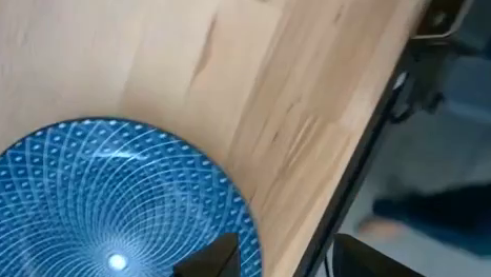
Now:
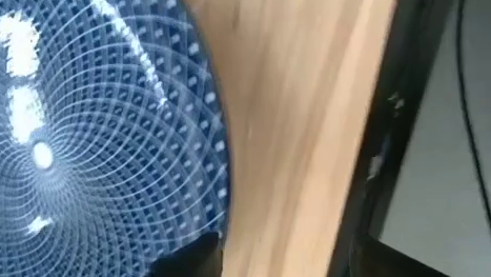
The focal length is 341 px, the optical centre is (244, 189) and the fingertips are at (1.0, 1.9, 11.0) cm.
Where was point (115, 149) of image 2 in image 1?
[177, 249]
